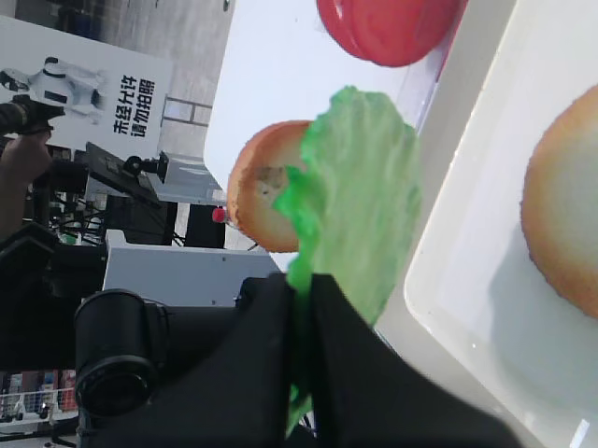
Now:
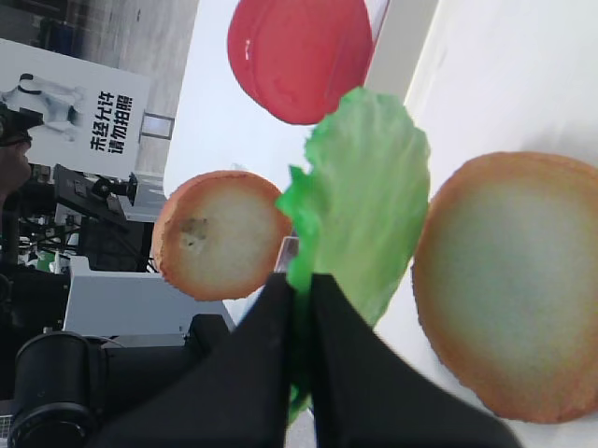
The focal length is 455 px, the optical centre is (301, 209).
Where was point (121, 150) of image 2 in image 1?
[143, 134]
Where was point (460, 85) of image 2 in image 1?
[569, 17]
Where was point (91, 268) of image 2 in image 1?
[127, 241]
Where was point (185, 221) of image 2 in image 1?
[261, 169]
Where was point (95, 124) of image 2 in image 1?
[118, 108]
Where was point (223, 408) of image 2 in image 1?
on the gripper
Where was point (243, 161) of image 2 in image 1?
hidden
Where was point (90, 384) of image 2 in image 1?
[150, 339]
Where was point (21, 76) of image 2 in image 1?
[45, 59]
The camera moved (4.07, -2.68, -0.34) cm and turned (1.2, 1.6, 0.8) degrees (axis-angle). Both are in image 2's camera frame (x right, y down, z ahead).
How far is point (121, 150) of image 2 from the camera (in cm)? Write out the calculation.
Same point in image 1: (143, 134)
Lens distortion: small
Without the rotation = (143, 134) rotated by (-1.2, -1.6, -0.8) degrees = (128, 145)
Parallax in x = 128 - 121 = 7 px, too small to triangulate
Estimated depth: about 271.0 cm
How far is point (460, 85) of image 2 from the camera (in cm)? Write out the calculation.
Same point in image 1: (569, 17)
Lens distortion: small
Without the rotation = (569, 17) rotated by (-1.2, -1.6, -0.8) degrees = (547, 27)
Parallax in x = 547 - 460 = 87 px
Pixels from centre = 547 - 301 = 246 px
Depth = (focal length * move right - pixels from centre * move ahead) / parallax = (455 * 4.07 - 246 * (-0.34)) / 87 = (1851.85 - (-83.64)) / 87 = 1935.49 / 87 = 22.2 cm
